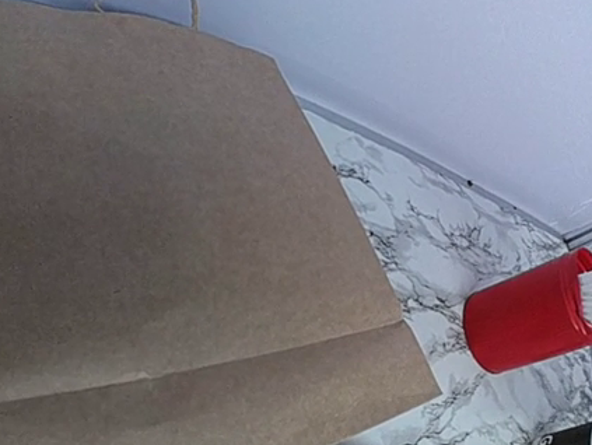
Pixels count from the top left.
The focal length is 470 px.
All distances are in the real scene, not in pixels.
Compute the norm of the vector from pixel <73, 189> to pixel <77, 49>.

0.105 m

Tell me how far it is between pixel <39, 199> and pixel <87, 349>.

0.074 m

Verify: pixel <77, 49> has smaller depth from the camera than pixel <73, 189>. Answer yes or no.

no

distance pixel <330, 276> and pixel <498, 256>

0.440 m

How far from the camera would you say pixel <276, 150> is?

0.322 m

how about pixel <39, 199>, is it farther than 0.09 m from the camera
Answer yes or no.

yes

